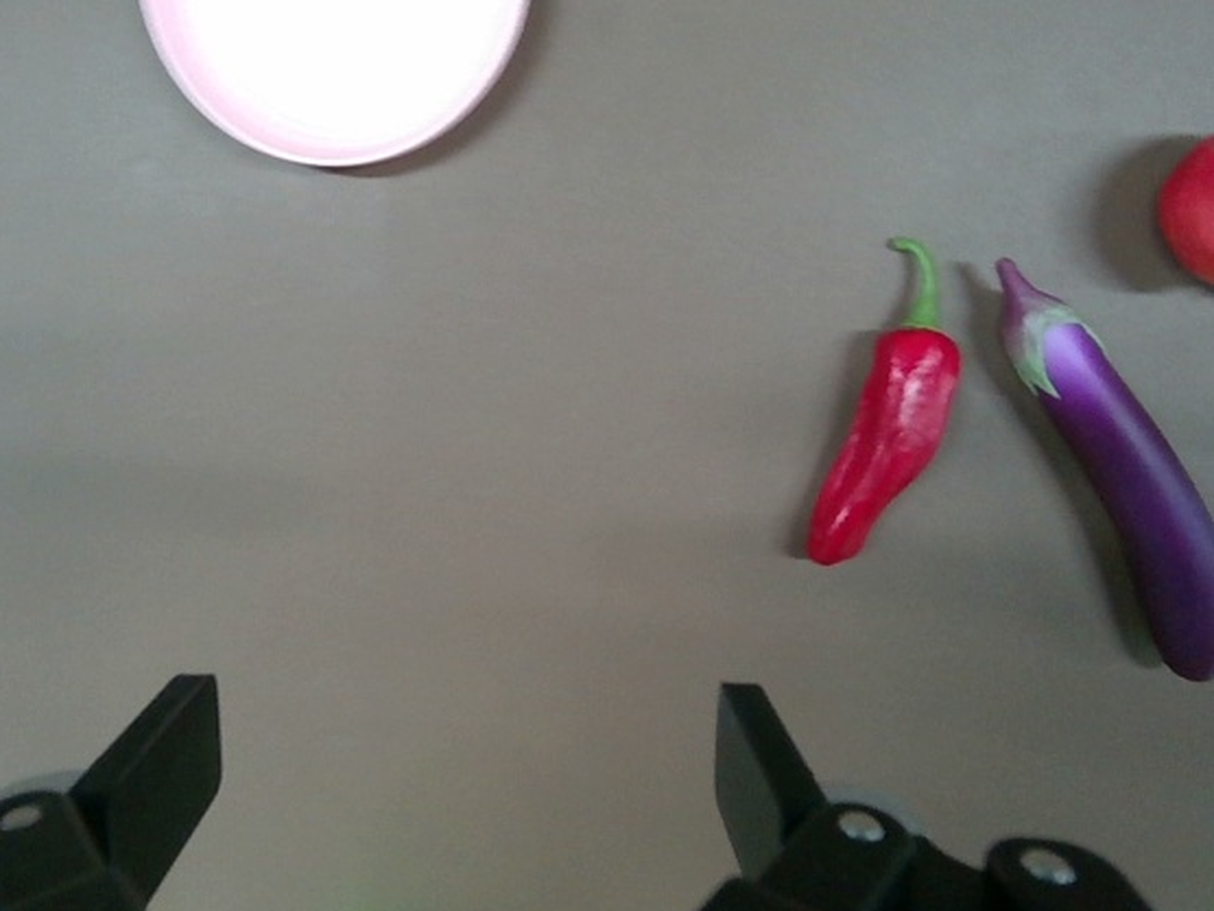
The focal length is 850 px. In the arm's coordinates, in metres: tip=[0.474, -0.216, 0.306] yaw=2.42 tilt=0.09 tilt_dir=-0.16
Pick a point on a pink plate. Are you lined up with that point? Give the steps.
Pink plate: at (335, 9)
Going straight down, the gripper lands at: (548, 444)
Offset right in the picture ≈ -0.106 m
Offset up in the picture ≈ 0.231 m
Picture right, in the arm's axes = (cos(yaw), sin(yaw)) = (cos(2.42), sin(2.42)) = (-0.751, 0.661)
Picture up, in the arm's axes = (-sin(yaw), cos(yaw)) = (-0.661, -0.751)
Move = offset right × picture right + offset up × picture up = -0.106 × (-0.751, 0.661) + 0.231 × (-0.661, -0.751) = (-0.073, -0.244) m
New position = tip + move = (0.474, -0.216) + (-0.073, -0.244) = (0.401, -0.460) m
Length of the move = √((-0.073)² + (-0.244)²) = 0.255 m
Lined up (within 0.02 m)? 0.255 ≥ 0.02, so no
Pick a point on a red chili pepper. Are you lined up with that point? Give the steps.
Red chili pepper: at (887, 435)
Going straight down, the gripper lands at: (548, 444)
Offset right in the picture ≈ 0.174 m
Offset up in the picture ≈ 0.010 m
Picture right, in the arm's axes = (cos(yaw), sin(yaw)) = (cos(2.42), sin(2.42)) = (-0.751, 0.661)
Picture up, in the arm's axes = (-sin(yaw), cos(yaw)) = (-0.661, -0.751)
Move = offset right × picture right + offset up × picture up = 0.174 × (-0.751, 0.661) + 0.010 × (-0.661, -0.751) = (-0.137, 0.108) m
New position = tip + move = (0.474, -0.216) + (-0.137, 0.108) = (0.337, -0.108) m
Length of the move = √((-0.137)² + 0.108²) = 0.174 m
Lined up (within 0.02 m)? 0.174 ≥ 0.02, so no
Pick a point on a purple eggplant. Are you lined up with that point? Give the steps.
Purple eggplant: at (1127, 455)
Going straight down, the gripper lands at: (548, 444)
Offset right in the picture ≈ 0.290 m
Offset up in the picture ≈ 0.000 m
Picture right, in the arm's axes = (cos(yaw), sin(yaw)) = (cos(2.42), sin(2.42)) = (-0.751, 0.661)
Picture up, in the arm's axes = (-sin(yaw), cos(yaw)) = (-0.661, -0.751)
Move = offset right × picture right + offset up × picture up = 0.290 × (-0.751, 0.661) + 0.000 × (-0.661, -0.751) = (-0.218, 0.192) m
New position = tip + move = (0.474, -0.216) + (-0.218, 0.192) = (0.256, -0.024) m
Length of the move = √((-0.218)² + 0.192²) = 0.290 m
Lined up (within 0.02 m)? 0.290 ≥ 0.02, so no
